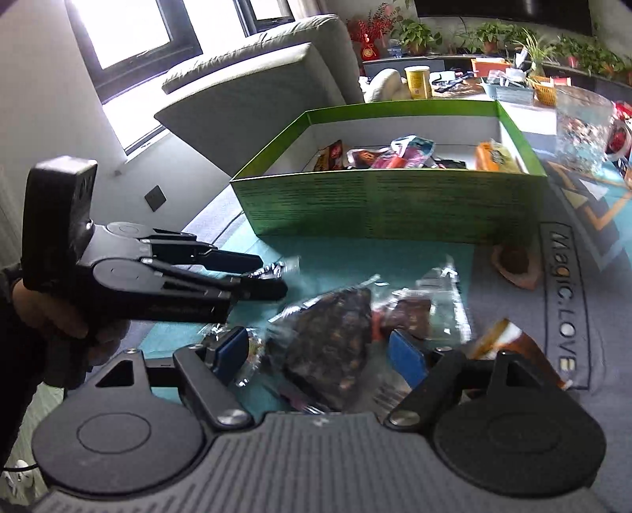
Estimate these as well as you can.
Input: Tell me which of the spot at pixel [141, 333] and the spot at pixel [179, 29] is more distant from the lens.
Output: the spot at pixel [179, 29]
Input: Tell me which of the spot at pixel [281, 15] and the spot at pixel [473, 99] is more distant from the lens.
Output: the spot at pixel [281, 15]
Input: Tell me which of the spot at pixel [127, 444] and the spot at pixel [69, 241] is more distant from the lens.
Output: the spot at pixel [69, 241]
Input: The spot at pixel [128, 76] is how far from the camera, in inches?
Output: 35.0 inches
